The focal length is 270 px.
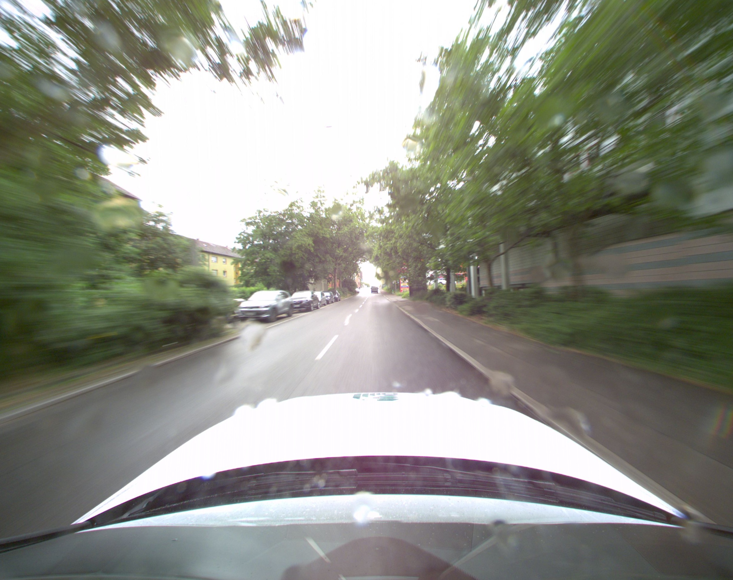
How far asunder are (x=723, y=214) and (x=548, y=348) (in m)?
5.70

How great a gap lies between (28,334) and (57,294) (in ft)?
2.57

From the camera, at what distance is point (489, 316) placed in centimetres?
1139

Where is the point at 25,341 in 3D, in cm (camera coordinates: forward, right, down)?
(407, -514, 78)

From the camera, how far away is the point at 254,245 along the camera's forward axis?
132ft

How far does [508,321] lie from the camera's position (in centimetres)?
926

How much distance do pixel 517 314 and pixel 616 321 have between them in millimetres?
3388

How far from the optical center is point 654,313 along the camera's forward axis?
15.4 ft

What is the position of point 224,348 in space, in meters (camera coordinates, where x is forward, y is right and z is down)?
(7.58, -4.07, 1.64)

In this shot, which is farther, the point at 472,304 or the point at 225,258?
the point at 225,258

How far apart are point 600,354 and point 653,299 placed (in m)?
1.31

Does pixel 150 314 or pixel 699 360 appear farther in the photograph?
pixel 150 314

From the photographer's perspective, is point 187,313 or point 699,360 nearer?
point 699,360

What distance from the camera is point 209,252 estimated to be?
181 feet

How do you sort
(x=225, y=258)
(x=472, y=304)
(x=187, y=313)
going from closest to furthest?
1. (x=187, y=313)
2. (x=472, y=304)
3. (x=225, y=258)

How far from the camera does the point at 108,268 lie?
5.34 m

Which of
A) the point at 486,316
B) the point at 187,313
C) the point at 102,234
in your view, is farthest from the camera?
the point at 486,316

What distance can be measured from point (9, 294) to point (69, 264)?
3.01 feet

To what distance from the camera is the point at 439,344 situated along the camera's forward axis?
746 cm

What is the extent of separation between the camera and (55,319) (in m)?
4.32

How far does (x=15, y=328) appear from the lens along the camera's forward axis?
4.03 metres

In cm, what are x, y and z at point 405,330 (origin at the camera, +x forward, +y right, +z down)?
(1018, 126, 155)

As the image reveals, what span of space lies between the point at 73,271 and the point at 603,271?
55.9 ft
